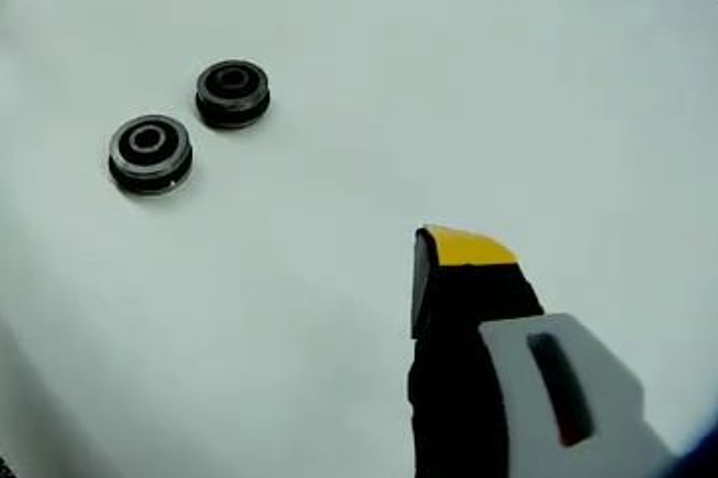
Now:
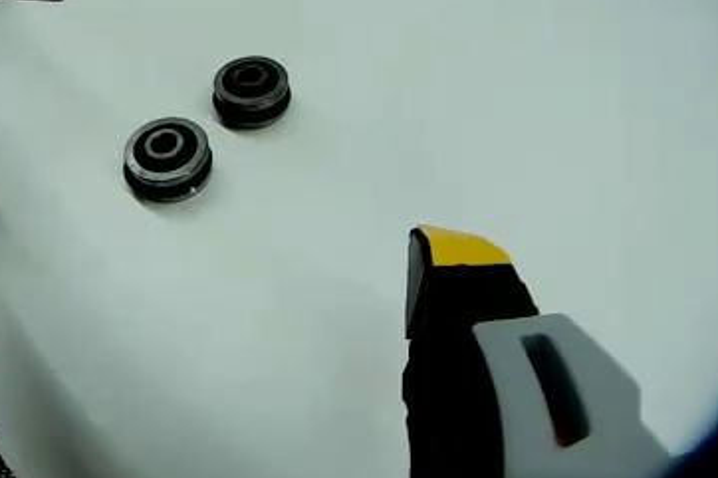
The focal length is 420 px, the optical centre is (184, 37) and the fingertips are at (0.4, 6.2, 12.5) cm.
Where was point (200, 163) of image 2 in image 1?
[180, 158]
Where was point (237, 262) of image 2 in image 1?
[214, 254]
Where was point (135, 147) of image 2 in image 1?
[120, 141]
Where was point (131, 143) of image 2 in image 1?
[116, 137]
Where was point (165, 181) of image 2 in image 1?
[147, 174]
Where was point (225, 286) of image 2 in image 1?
[202, 276]
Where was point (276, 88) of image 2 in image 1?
[256, 90]
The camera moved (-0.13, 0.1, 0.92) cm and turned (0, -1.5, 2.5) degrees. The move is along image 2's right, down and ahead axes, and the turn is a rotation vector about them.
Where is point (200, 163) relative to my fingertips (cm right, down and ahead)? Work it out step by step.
Match in image 1: (180, 158)
Lens distortion: small
Without the rotation = (180, 158) rotated by (0, 1.5, -2.5) degrees = (196, 158)
Shift in y = 158 - 163 = -5 px, too small to triangulate
Estimated depth ≈ 18.6 cm
Right of the camera ≈ 0.7 cm
Down from the camera ≈ 5.8 cm
From the fingertips = (right, down, depth) - fingertips = (0.7, 5.8, 18.6) - (0.4, 6.2, 12.5) = (0.3, -0.4, 6.1) cm
Is that point where the fingertips would close? no
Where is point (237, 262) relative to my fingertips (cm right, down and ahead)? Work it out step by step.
Match in image 1: (214, 254)
Lens distortion: too large to triangulate
Estimated depth ≈ 15.6 cm
Right of the camera ≈ 2.2 cm
Down from the camera ≈ 9.4 cm
From the fingertips = (right, down, depth) - fingertips = (2.2, 9.4, 15.6) - (0.4, 6.2, 12.5) = (1.8, 3.2, 3.1) cm
Is that point where the fingertips would close? no
